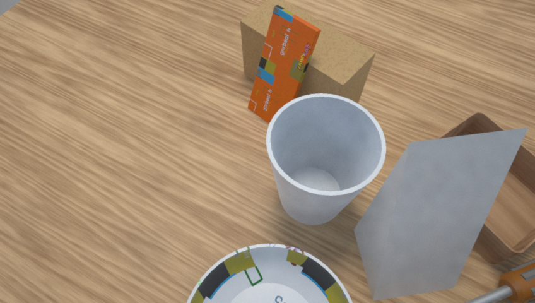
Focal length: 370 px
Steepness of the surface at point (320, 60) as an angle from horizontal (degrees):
0 deg
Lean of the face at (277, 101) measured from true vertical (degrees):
21 deg
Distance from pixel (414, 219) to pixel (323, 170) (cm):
12 centimeters
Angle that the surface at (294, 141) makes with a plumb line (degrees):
8 deg
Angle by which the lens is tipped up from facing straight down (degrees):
30 deg
